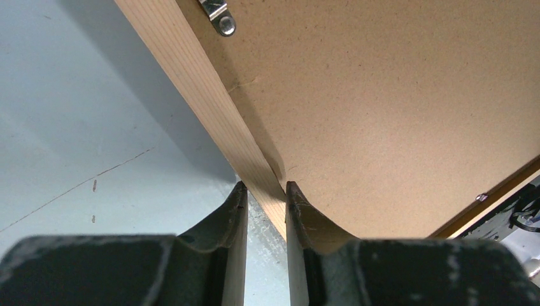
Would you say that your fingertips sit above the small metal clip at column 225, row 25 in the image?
No.

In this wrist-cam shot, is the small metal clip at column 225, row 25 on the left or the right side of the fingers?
It's left for the small metal clip at column 225, row 25.

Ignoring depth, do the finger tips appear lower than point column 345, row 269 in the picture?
No.

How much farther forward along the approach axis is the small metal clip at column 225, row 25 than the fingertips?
About 0.026 m, forward only.

